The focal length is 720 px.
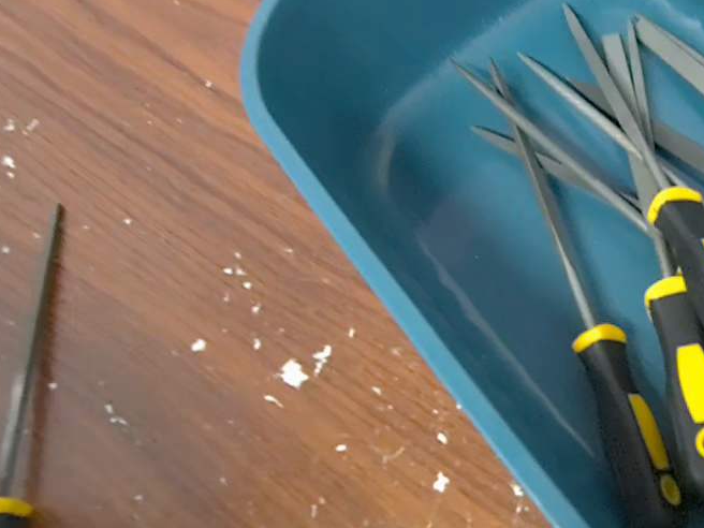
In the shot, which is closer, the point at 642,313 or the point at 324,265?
the point at 642,313

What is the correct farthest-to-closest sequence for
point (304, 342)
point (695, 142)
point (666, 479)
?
point (304, 342) > point (695, 142) > point (666, 479)

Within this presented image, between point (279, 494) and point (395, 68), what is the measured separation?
153 mm

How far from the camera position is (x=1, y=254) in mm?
358

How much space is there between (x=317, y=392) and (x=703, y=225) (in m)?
0.142

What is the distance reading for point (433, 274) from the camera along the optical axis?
0.860 ft

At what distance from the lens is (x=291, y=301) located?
0.288 meters

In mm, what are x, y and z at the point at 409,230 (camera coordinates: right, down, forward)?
(23, -12, 277)

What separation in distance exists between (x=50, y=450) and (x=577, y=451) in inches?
7.47

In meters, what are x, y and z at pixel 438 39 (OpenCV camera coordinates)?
(0.037, -0.084, 0.298)

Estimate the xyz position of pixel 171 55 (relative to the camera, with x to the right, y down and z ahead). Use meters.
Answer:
(-0.076, -0.089, 0.382)

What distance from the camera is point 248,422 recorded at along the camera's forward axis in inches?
10.67

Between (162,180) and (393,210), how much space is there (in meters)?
0.110

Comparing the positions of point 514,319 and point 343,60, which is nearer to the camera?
point 514,319

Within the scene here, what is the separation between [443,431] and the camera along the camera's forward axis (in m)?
0.239

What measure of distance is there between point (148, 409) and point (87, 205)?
0.101 meters

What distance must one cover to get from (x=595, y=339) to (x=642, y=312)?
25mm

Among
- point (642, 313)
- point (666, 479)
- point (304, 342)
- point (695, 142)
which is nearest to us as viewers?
point (666, 479)

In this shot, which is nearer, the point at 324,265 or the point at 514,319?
the point at 514,319

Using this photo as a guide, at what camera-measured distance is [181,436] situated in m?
0.280

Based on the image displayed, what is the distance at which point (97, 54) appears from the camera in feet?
1.321

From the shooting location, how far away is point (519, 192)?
0.878 ft

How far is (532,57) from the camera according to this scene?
0.295m
